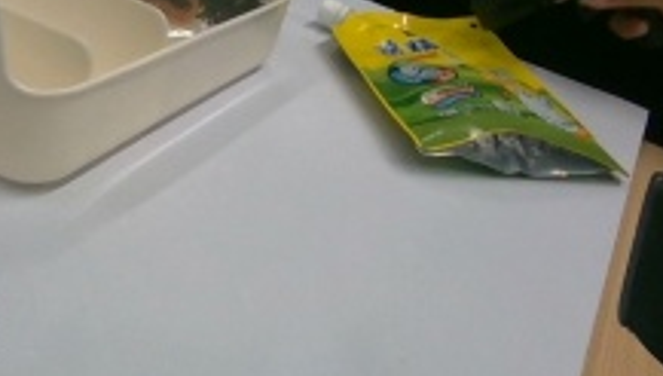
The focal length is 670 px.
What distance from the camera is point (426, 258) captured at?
302mm

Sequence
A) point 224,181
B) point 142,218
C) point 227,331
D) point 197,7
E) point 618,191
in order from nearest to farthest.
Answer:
point 227,331 < point 142,218 < point 224,181 < point 197,7 < point 618,191

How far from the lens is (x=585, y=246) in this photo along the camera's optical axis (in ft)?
1.15

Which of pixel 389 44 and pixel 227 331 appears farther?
pixel 389 44

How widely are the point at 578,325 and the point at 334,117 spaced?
0.17 m

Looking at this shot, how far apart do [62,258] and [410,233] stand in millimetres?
156

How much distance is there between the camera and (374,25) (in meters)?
0.48

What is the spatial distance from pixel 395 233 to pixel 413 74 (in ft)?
0.45

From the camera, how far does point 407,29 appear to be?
1.653ft

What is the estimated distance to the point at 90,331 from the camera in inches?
8.46

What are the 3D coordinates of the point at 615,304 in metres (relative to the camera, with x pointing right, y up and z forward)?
(0.126, -0.052, 0.320)

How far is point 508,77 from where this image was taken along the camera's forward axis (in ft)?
1.56

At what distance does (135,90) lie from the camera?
27.7 cm

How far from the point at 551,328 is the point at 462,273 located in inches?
1.61

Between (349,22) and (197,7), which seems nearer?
(197,7)

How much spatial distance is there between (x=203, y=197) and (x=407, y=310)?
10.0 cm

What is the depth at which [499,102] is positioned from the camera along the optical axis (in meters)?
0.40

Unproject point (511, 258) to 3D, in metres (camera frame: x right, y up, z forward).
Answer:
(0.082, -0.032, 0.321)

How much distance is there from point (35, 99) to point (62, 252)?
0.190ft

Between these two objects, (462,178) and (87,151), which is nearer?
(87,151)

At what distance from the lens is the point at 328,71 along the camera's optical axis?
0.44 meters

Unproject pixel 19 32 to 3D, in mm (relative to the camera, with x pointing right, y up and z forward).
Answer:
(-126, 63, 252)

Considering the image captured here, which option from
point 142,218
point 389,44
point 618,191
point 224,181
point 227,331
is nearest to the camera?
point 227,331
